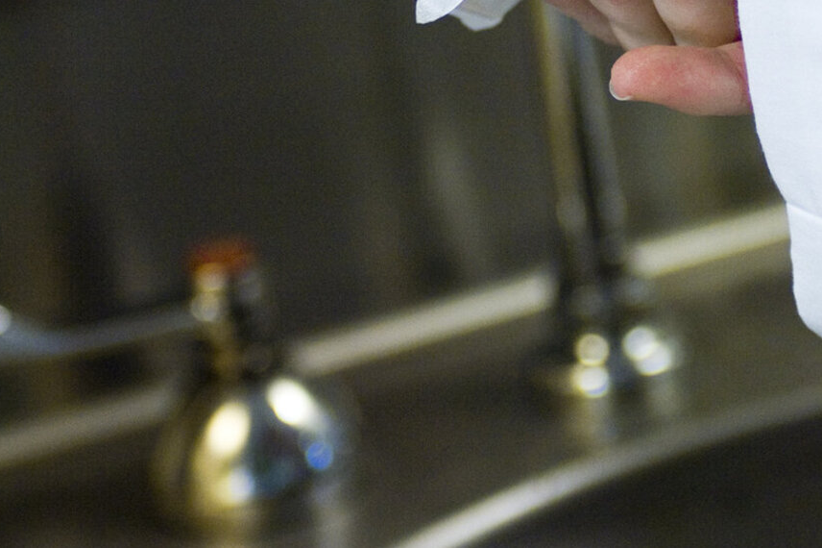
### Check which of the faucet @ (591,237) and the spot at pixel (770,218) is farther from the camera.
the spot at pixel (770,218)

### So how far away from us is the faucet handle in this picture? In centimetres, please.
80.1cm

### Not the pixel distance, the real one: how far is the faucet handle @ (245,413) from the faucet @ (591,237)? In centimetres, please.
19.0cm

### The spot at pixel (157,324) is how far from the camera? In centimetres, please.
89.7cm

